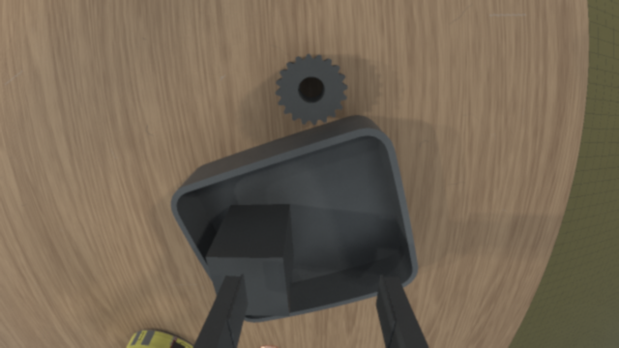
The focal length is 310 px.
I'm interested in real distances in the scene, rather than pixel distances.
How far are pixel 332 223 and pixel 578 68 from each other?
183 millimetres

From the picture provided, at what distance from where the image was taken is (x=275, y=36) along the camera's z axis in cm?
13.1

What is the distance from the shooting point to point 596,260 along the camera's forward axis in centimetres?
107.7

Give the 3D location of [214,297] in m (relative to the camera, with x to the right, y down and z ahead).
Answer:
(-0.064, 0.083, 0.189)

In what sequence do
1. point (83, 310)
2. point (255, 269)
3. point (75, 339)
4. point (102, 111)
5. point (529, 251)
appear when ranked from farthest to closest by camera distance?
point (75, 339) → point (83, 310) → point (529, 251) → point (102, 111) → point (255, 269)

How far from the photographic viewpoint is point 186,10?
0.411ft

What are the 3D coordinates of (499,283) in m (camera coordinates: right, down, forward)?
(0.141, 0.082, 0.188)

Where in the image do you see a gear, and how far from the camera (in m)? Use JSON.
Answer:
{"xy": [311, 106], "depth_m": 0.125}

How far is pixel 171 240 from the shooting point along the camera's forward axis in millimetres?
172

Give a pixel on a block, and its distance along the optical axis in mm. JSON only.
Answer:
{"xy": [256, 255], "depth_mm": 117}

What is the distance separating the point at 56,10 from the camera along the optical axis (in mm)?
119

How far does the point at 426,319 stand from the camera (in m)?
0.198

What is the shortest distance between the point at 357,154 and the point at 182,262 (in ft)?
0.417

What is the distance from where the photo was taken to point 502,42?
12.9cm

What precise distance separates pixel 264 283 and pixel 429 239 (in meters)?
0.104

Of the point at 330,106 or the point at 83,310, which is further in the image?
the point at 83,310

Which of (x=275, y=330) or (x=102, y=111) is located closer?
(x=102, y=111)

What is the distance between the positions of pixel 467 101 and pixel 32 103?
10.33 inches

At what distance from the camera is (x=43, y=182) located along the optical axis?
15.9 cm

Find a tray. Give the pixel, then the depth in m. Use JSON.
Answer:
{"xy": [322, 209], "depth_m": 0.160}
